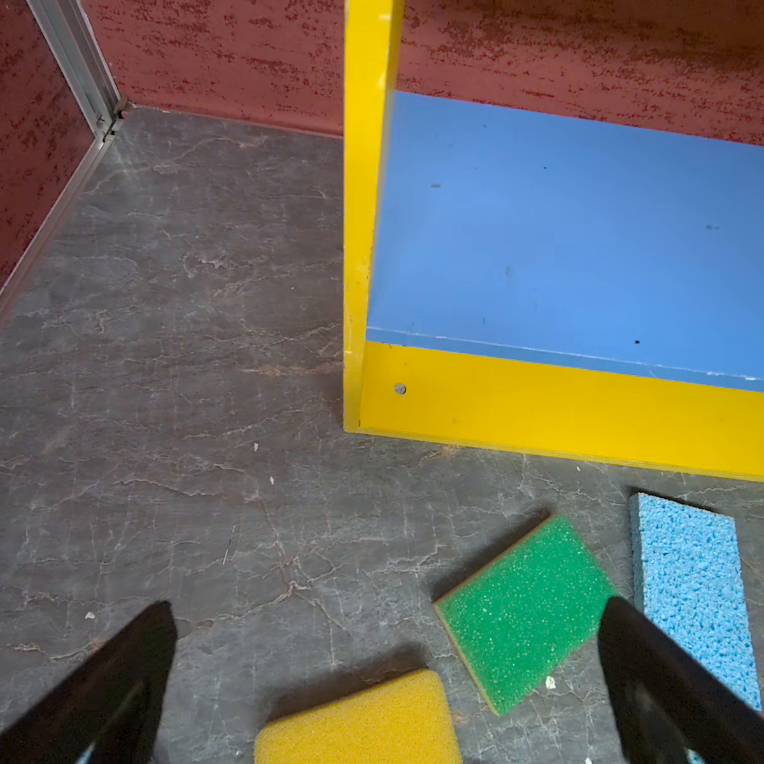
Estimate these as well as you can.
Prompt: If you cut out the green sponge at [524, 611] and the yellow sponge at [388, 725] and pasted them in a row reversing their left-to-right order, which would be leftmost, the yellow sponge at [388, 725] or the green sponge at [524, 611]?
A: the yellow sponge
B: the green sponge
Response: B

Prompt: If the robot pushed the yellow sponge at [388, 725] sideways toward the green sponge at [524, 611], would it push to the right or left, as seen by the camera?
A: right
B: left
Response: A

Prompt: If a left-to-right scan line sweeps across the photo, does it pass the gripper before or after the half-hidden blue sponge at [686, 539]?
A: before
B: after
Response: A

